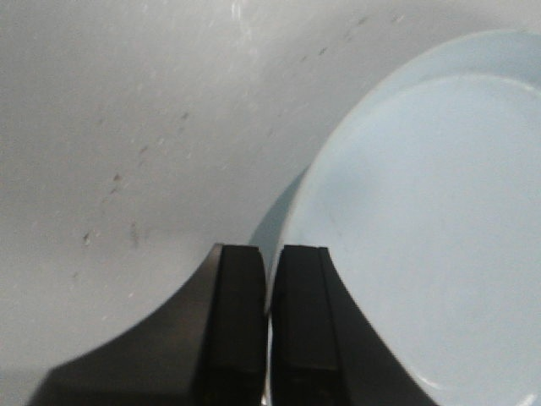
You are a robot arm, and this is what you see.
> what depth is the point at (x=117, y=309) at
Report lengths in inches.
5.3in
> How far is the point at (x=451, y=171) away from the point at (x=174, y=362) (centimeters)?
12.6cm
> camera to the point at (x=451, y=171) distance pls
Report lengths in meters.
0.155m
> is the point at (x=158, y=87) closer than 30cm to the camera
Yes
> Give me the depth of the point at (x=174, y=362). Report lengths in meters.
0.067m
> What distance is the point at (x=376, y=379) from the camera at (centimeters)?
7.0cm
